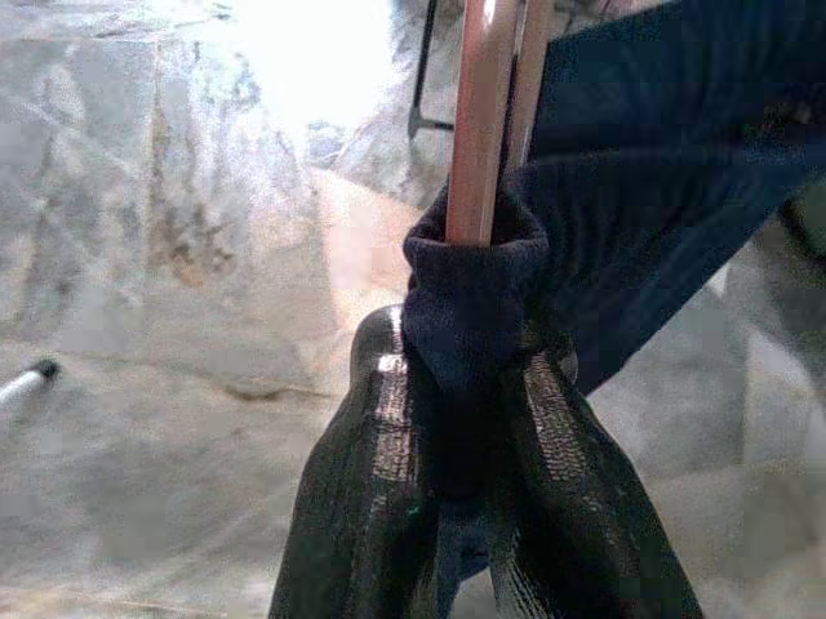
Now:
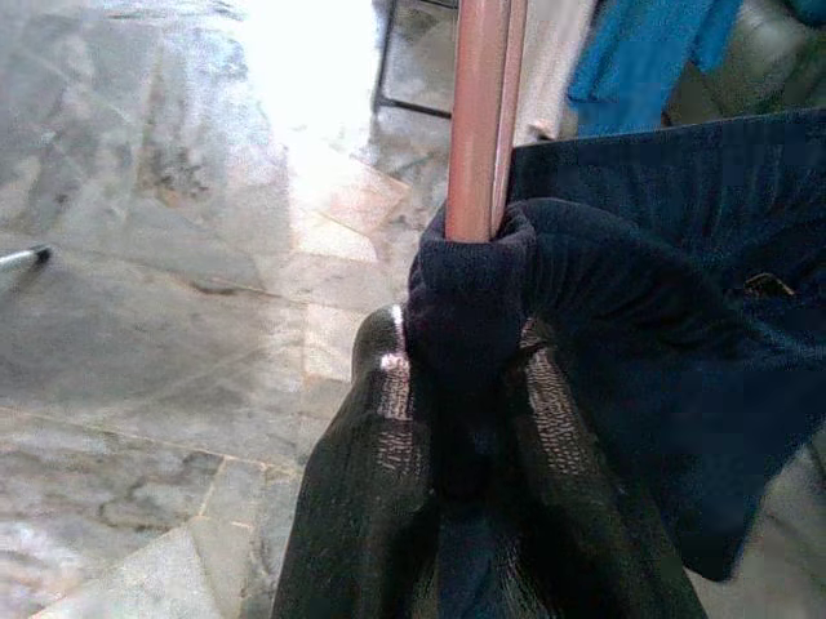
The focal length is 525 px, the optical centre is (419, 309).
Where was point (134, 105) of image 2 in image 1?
[135, 151]
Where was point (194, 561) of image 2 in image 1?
out of view
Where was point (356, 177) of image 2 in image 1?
[400, 224]
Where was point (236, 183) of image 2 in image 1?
[264, 245]
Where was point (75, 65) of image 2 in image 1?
[62, 104]
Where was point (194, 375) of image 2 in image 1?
[244, 515]
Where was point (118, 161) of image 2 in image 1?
[124, 230]
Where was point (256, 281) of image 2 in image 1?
[302, 378]
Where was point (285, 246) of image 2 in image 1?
[331, 326]
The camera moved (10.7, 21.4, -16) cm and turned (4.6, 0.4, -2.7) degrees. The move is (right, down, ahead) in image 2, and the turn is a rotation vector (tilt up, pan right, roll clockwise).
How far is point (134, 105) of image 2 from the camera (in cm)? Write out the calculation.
Match in image 1: (135, 151)
Lens distortion: small
Without the rotation = (135, 151) rotated by (-4.6, -0.4, 2.7) degrees = (143, 183)
Shift in y = 183 - 105 = 78 px
Pixels from centre = 183 - 309 = -126 px
Depth = (focal length · move down - pixels from centre · move ahead) / shift = (525 · 21.4 - (-126) · (-16)) / 78 = (11235 - 2016) / 78 = 9219 / 78 = 118.2 cm
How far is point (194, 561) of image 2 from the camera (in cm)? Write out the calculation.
Match in image 1: out of view, so can't triangulate
Estimated depth ≈ 68.0 cm
